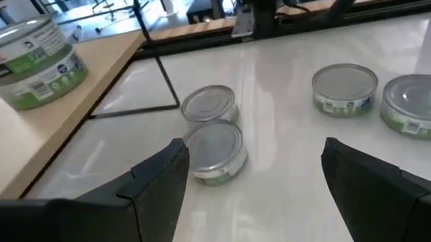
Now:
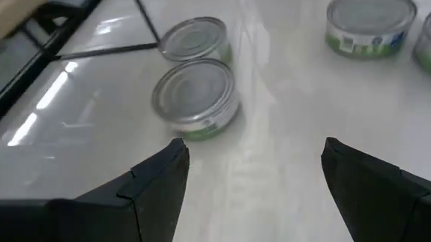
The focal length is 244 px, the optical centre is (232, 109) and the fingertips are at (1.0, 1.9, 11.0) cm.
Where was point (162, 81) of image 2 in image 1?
[184, 138]
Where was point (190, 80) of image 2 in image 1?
[207, 137]
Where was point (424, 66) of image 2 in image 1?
[388, 123]
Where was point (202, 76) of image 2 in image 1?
[217, 134]
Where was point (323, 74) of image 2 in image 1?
[312, 130]
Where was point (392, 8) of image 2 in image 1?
[359, 79]
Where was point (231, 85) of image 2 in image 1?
[240, 142]
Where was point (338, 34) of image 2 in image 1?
[321, 99]
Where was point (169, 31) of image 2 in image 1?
[189, 96]
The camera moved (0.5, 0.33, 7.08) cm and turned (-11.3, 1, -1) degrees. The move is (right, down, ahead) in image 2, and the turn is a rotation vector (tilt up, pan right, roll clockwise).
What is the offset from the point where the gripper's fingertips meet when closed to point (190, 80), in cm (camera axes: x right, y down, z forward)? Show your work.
Same point in image 1: (207, 137)
Lens distortion: small
Corrected for the turn = (207, 137) rotated by (11.3, -1, 1) degrees = (203, 88)
Disparity in x = 203 − 190 = 13 px
Pixels from centre = 203 − 232 = -29 px
Depth = (focal length × move right − pixels from centre × move ahead) ÷ disparity = (244 × 0.5 − (-29) × 7.08) ÷ 13 = (122 − (-205.32)) ÷ 13 = 327.32 ÷ 13 = 25.2 cm
Right of the camera = (x − centre x) × depth ÷ focal length = (190 − 232) × 25.2 ÷ 244 = -4.3 cm
Down from the camera = (y − centre y) × depth ÷ focal length = (80 − 109) × 25.2 ÷ 244 = -3.0 cm
Offset = (right, down, depth) − fingertips = (-4.3, -3.0, 25.2) − (1.0, 1.9, 11.0) = (-5.3, -4.9, 14.2) cm
Is that point where the fingertips would close? no
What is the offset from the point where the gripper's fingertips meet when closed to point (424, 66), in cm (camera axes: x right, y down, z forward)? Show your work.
Same point in image 1: (388, 123)
Lens distortion: small
Corrected for the turn = (388, 123) rotated by (11.3, -1, 1) degrees = (383, 77)
Disparity in x = 383 − 424 = -41 px
Pixels from centre = 383 − 232 = 151 px
Depth = (focal length × move right − pixels from centre × move ahead) ÷ disparity = (244 × 0.5 − 151 × 7.08) ÷ (-41) = (122 − 1069.08) ÷ (-41) = -947.08 ÷ (-41) = 23.1 cm
Right of the camera ≈ 18.5 cm
Down from the camera ≈ -4.2 cm
Offset = (right, down, depth) − fingertips = (18.5, -4.2, 23.1) − (1.0, 1.9, 11.0) = (17.5, -6.1, 12.1) cm
Is that point where the fingertips would close? no
